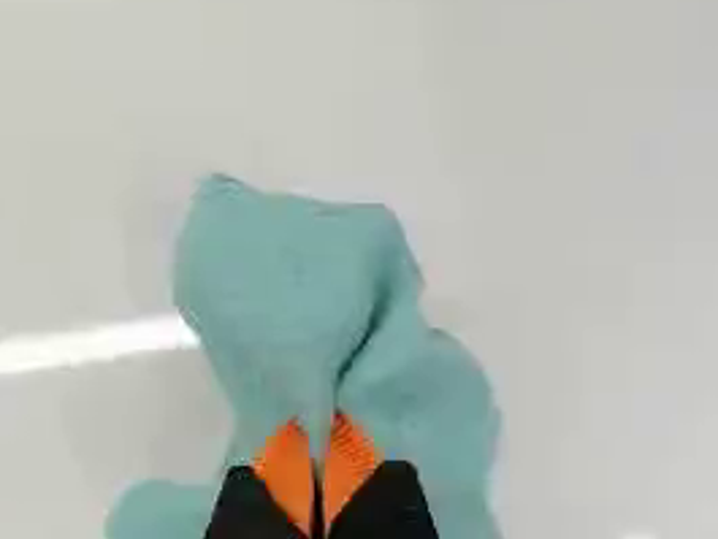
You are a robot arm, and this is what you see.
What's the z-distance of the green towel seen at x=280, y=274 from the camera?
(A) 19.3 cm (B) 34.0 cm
(A) 19.3 cm
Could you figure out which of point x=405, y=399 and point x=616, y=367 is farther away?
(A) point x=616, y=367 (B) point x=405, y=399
(A) point x=616, y=367
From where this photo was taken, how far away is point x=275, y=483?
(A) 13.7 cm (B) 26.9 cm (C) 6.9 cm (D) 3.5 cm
(A) 13.7 cm
